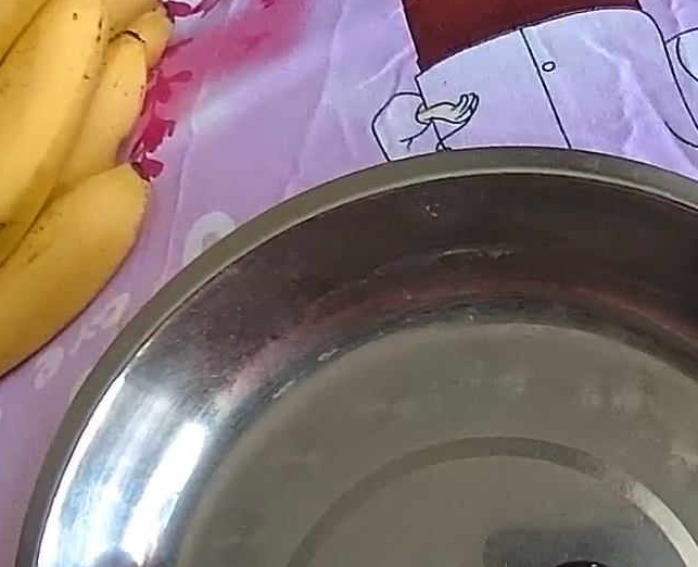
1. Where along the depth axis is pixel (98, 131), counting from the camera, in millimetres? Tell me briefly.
Around 227 mm.
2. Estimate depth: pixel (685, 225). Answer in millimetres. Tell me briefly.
Roughly 134 mm from the viewpoint.
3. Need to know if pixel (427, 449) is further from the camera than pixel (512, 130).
No.
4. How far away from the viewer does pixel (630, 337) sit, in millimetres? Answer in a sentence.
I'd estimate 153 mm.
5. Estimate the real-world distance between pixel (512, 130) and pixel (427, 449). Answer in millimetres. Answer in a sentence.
The distance is about 98 mm.
